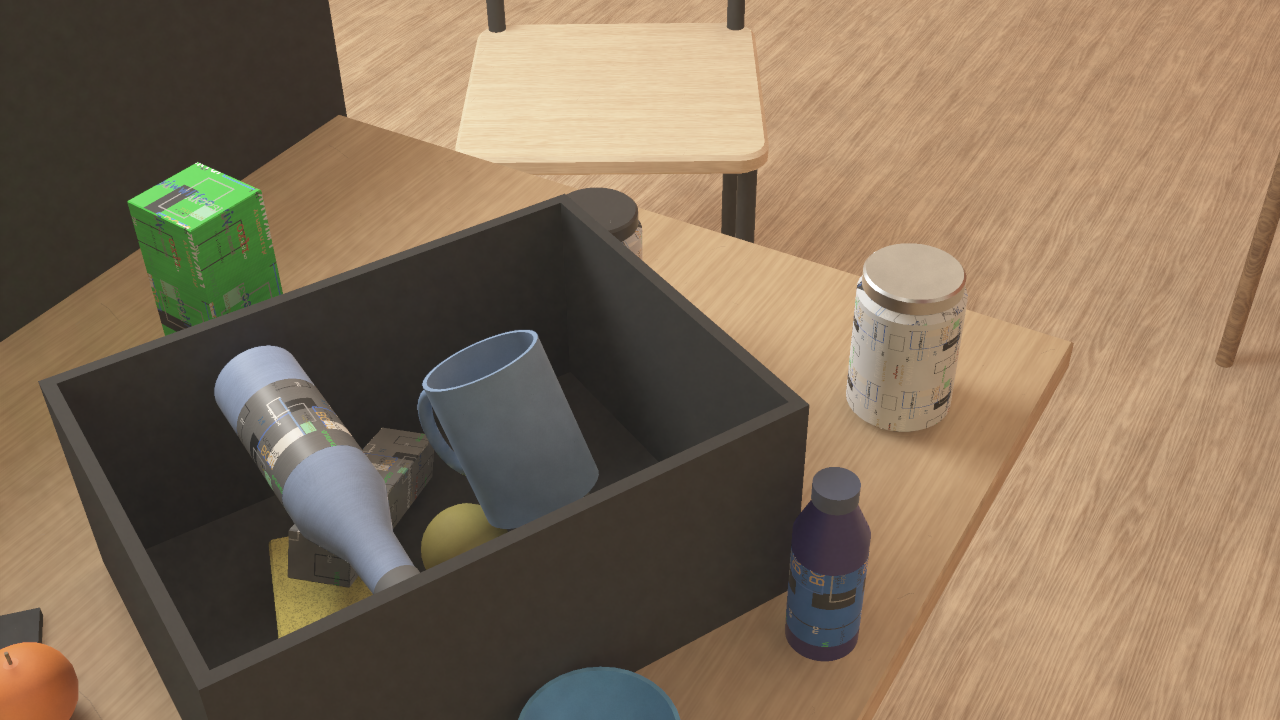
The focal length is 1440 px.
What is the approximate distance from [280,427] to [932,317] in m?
0.477

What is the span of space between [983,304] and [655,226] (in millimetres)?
1242

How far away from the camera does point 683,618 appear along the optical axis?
955mm

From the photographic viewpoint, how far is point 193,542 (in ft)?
3.447

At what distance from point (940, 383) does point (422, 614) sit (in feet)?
1.584

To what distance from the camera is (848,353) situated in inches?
47.91

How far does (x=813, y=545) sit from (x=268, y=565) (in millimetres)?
399

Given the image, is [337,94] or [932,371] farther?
[337,94]

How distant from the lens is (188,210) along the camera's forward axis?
1.017 meters

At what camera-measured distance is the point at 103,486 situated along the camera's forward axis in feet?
2.811

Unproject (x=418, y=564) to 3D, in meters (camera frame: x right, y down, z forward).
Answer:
(-0.159, 0.147, 1.031)

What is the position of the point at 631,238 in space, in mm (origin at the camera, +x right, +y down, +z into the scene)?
(-7, -98, 1153)

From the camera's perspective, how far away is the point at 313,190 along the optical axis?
1429 millimetres

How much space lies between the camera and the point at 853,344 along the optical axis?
1.122 m

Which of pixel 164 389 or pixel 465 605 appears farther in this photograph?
pixel 164 389

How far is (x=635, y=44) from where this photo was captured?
2243 mm

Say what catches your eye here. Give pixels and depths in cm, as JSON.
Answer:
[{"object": "bottle", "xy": [312, 463], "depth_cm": 88.2}, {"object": "mug", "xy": [508, 428], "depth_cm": 92.3}]
